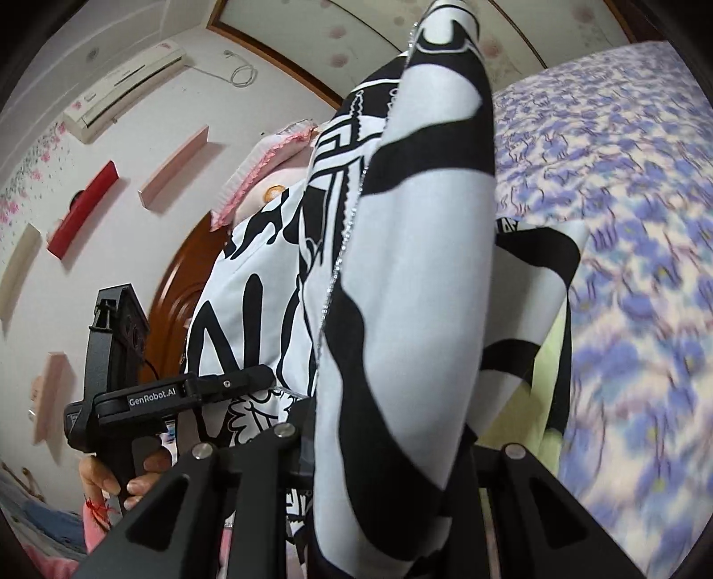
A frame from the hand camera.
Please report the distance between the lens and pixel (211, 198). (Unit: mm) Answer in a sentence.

Pixel (211, 198) appears at a camera distance of 1152 mm.

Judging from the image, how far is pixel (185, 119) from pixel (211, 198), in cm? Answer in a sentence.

A straight line from pixel (185, 119) to pixel (211, 198) would be 59.4 cm long.

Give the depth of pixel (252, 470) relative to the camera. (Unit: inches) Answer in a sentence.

From the viewpoint of this photo, pixel (252, 470) is 2.4 in away.

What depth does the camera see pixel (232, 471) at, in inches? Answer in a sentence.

Seen from the camera, pixel (232, 471) lies at a depth of 2.5 in.

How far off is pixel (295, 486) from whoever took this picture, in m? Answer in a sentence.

Pixel (295, 486) lies at roughly 0.069 m from the camera.

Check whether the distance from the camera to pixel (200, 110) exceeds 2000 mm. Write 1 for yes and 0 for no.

0

